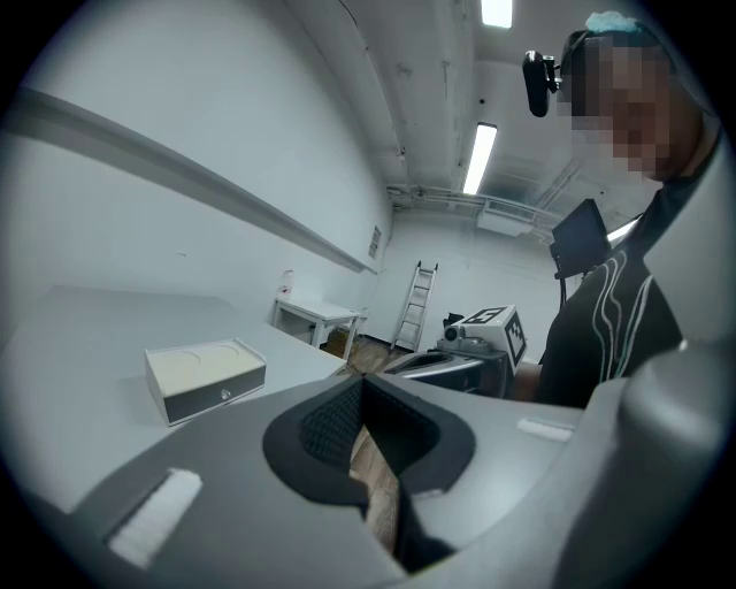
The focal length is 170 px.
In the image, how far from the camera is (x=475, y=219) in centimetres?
311.5

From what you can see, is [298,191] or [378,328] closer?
[298,191]

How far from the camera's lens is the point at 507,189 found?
7.449 ft

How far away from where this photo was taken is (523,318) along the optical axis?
2.722 m

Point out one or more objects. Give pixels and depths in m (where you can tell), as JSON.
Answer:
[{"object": "ladder", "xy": [416, 303], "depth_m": 3.410}, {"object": "box", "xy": [205, 374]}]

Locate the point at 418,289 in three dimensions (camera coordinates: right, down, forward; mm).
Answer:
(1020, -93, 3423)

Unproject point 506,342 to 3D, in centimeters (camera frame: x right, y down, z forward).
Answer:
(15.7, 5.5, 16.2)

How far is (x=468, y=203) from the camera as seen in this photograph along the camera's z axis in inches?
105.46

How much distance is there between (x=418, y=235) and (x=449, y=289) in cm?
131.2

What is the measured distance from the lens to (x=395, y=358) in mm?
2884

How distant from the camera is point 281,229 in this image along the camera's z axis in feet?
4.549

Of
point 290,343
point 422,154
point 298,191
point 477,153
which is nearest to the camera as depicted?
point 290,343

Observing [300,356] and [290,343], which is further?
[290,343]

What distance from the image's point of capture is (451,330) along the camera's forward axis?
0.746 feet

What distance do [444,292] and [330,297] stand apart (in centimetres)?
221.3

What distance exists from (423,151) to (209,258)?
2.871m

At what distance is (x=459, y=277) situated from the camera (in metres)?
3.199

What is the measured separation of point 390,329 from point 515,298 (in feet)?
8.620
